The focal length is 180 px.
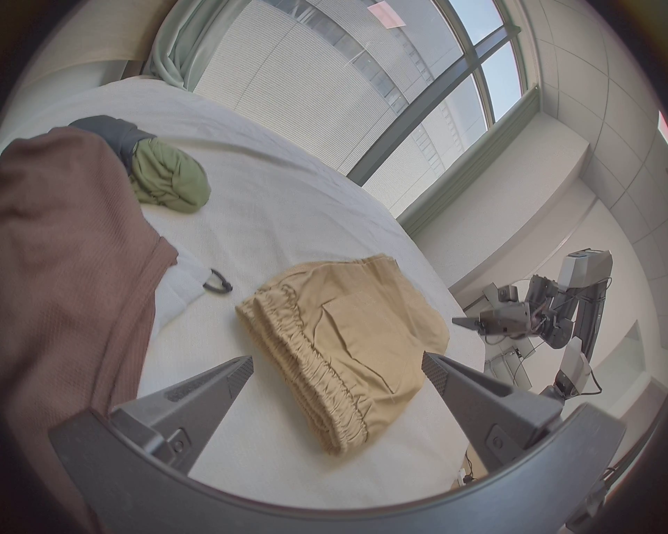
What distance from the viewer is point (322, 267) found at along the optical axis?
0.224 metres

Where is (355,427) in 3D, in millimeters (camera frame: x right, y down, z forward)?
(17, 122, 109)

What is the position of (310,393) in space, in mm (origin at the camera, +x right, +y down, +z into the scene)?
(-16, 91, 113)

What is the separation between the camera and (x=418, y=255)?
1.015 m

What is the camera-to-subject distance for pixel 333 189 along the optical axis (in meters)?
0.684

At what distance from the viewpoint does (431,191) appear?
5.322 ft

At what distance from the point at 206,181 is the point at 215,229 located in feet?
0.237

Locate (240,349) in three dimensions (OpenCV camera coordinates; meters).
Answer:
(-0.078, 0.070, 0.134)

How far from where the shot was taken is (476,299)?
80.40 inches

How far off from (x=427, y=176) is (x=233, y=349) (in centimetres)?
210.9

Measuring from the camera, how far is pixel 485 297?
1840 mm

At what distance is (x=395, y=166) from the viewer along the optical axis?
56.04 inches

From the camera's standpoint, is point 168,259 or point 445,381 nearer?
point 445,381

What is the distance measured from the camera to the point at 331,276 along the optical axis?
238 millimetres

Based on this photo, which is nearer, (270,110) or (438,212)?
(270,110)

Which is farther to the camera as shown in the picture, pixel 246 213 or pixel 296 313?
pixel 246 213

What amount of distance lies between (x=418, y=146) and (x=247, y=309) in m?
1.824

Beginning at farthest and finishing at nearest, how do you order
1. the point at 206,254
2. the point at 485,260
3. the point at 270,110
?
the point at 485,260, the point at 270,110, the point at 206,254

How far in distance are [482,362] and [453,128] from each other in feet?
6.351

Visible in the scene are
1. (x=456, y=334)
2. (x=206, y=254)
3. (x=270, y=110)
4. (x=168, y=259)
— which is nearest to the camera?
(x=168, y=259)

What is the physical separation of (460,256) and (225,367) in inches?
87.88

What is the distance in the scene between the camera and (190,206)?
17.7 cm

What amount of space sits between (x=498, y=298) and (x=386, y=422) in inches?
97.30
